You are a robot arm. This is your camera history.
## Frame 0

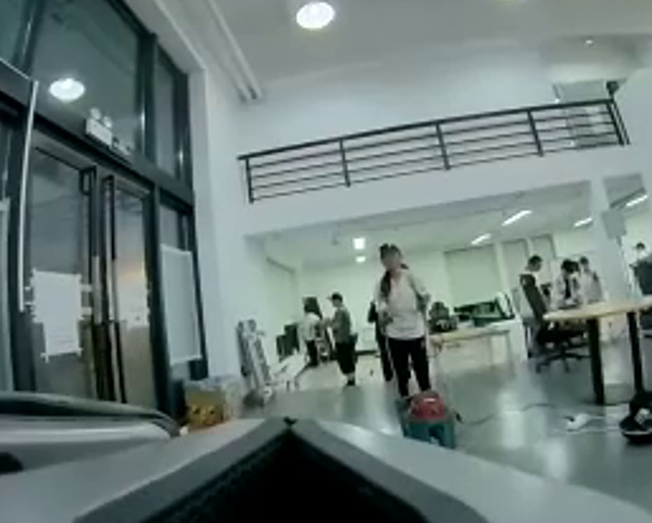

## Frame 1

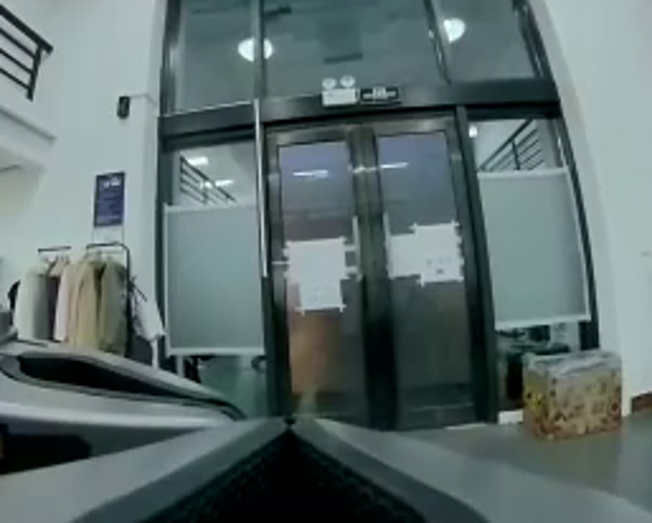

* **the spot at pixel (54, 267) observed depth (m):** 2.54
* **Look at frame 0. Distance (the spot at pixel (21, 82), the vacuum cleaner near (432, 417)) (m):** 3.43
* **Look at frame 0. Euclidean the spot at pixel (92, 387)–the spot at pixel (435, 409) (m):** 2.39
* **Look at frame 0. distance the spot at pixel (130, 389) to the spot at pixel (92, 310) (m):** 0.78
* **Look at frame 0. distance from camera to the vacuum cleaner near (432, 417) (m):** 2.35
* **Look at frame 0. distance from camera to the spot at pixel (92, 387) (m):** 2.47
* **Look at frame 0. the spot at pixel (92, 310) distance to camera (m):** 2.61
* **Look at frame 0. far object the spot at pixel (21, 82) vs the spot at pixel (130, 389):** spot at pixel (130, 389)
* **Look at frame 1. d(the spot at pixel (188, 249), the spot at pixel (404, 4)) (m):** 3.15
